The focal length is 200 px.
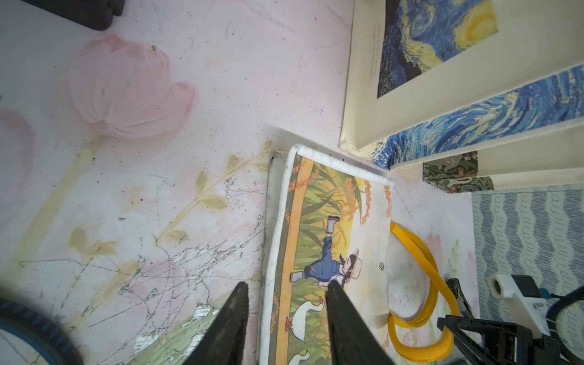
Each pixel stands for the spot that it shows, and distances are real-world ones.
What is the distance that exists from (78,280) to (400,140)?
46.6cm

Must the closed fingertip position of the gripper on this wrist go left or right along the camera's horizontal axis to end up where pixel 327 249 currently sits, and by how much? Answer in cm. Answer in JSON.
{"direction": "right", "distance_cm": 6.1}

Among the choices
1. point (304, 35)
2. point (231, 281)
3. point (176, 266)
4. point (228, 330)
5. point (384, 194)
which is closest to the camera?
point (228, 330)

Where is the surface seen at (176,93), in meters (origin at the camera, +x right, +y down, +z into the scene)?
(-0.129, -0.091, 0.238)

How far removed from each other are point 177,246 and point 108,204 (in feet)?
0.243

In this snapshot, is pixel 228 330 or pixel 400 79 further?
pixel 400 79

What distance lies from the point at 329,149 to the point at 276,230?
0.170 m

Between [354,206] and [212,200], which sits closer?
[212,200]

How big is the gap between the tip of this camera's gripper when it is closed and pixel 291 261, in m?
0.187

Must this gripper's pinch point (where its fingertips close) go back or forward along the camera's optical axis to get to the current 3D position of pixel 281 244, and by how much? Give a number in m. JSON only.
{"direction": "forward", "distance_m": 0.168}

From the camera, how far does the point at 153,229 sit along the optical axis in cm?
21.3

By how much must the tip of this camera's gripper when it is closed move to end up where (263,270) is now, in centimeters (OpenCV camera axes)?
(-3.1, 6.1, 16.7)

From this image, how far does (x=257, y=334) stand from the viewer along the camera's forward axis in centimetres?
24.9

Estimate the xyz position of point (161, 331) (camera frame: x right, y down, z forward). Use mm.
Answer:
(-128, 146, 207)

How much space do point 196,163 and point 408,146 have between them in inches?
14.25

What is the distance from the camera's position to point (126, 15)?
221mm

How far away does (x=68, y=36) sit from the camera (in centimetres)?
19.5

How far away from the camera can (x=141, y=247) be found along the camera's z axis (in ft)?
0.677

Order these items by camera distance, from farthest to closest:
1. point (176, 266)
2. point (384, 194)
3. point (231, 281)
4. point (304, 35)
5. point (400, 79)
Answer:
1. point (384, 194)
2. point (304, 35)
3. point (400, 79)
4. point (231, 281)
5. point (176, 266)

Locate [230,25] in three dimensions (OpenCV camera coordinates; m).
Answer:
(-0.079, -0.195, 0.281)

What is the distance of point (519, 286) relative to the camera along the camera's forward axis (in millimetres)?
307

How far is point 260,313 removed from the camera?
0.818 feet

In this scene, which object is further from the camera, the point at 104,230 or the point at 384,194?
the point at 384,194

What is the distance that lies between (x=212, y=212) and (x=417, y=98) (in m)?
0.297

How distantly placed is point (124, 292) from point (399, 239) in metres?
0.447

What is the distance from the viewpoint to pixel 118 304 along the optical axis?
0.193 m

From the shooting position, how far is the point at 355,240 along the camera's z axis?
347mm
